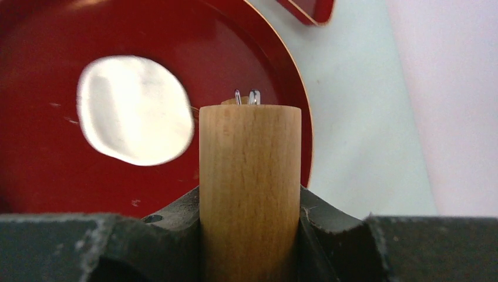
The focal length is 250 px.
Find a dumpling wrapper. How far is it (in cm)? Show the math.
Position in the image: (135, 112)
Opposite edges: (135, 56), (135, 164)
Span in the image = 164 - 56 = 108 px
Physical span ≈ 9.0 cm
Depth = focal length * physical span / span in the image = 250 * 9.0 / 108 = 20.8 cm
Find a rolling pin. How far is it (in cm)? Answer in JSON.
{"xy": [249, 170], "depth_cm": 7.6}
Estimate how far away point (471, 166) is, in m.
0.499
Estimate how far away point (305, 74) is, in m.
0.334
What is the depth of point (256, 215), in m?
0.076
